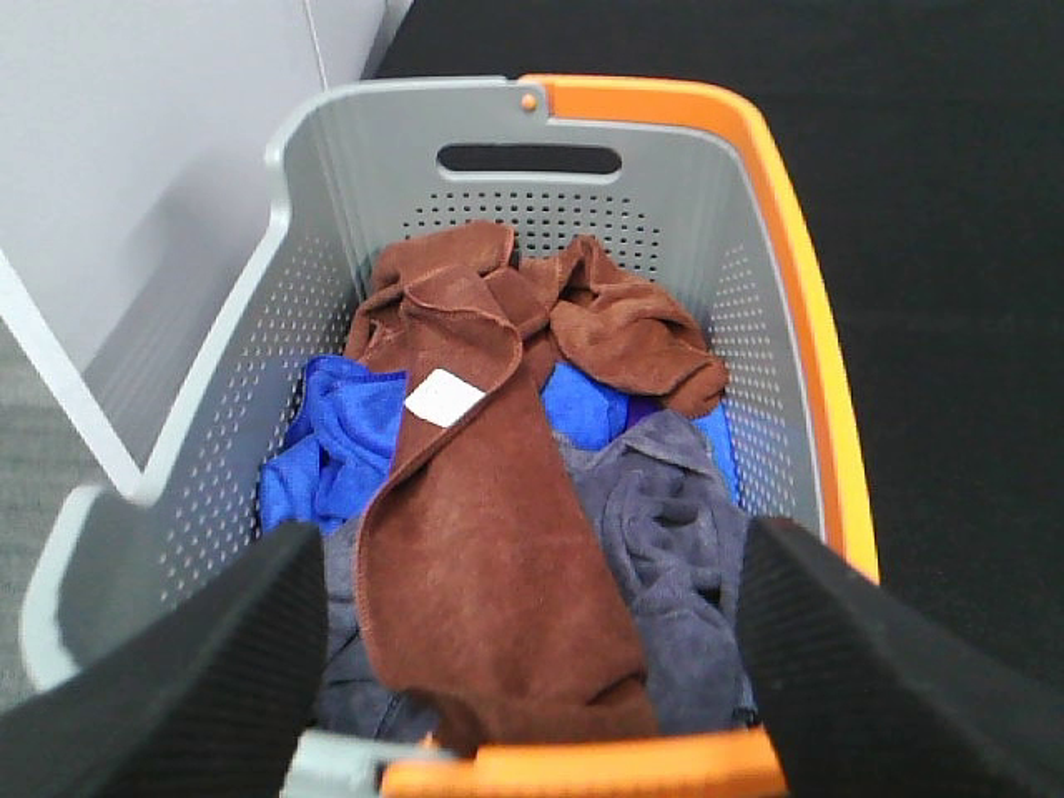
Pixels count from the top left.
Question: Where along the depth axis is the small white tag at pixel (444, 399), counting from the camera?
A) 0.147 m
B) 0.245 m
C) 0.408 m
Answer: C

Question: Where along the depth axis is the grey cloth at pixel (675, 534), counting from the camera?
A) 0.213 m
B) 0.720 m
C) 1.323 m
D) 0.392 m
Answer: D

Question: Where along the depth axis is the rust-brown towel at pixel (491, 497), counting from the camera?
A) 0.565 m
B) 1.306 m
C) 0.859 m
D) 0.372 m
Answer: D

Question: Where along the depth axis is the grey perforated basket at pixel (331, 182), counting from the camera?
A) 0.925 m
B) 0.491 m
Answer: B

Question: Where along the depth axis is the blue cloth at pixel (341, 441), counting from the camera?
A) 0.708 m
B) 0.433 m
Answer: B

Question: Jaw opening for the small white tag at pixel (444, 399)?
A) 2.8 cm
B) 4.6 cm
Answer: A

